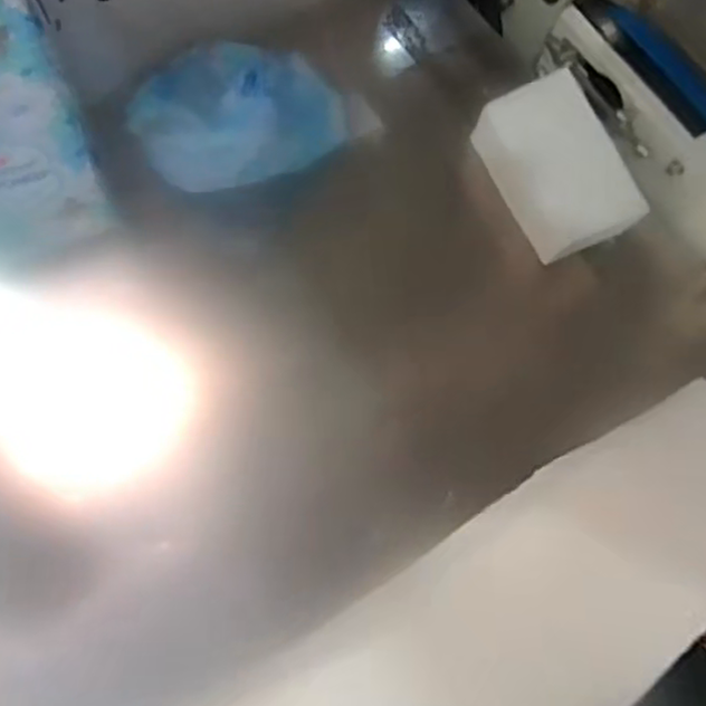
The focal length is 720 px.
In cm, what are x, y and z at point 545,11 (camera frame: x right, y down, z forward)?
(20.0, -36.5, 76.7)

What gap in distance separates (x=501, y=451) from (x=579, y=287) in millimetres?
209

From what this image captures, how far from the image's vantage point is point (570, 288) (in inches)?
32.68

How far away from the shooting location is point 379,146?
765mm

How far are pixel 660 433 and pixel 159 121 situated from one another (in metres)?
0.464

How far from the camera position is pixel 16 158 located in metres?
0.565

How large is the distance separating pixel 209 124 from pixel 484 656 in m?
0.466

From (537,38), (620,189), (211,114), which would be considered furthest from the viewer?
(537,38)

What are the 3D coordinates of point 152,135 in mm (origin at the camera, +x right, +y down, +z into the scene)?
(-184, -199, 620)

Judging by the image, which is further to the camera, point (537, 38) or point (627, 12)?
point (537, 38)

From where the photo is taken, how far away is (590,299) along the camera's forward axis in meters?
0.824

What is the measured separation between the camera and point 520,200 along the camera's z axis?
0.713m

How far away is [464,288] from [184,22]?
433 mm

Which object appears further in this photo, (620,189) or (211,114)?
(620,189)

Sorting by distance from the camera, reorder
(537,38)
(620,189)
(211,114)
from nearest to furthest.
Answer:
1. (211,114)
2. (620,189)
3. (537,38)

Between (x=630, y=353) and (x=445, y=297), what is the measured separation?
0.675ft

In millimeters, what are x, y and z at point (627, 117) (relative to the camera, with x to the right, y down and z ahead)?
(259, -230, 714)

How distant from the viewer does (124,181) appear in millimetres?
692

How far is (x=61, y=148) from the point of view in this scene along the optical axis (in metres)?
0.576

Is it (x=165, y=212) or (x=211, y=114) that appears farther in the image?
(x=165, y=212)

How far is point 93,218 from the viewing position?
2.124 feet

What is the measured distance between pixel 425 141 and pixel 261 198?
0.705ft

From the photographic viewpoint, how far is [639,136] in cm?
70.8
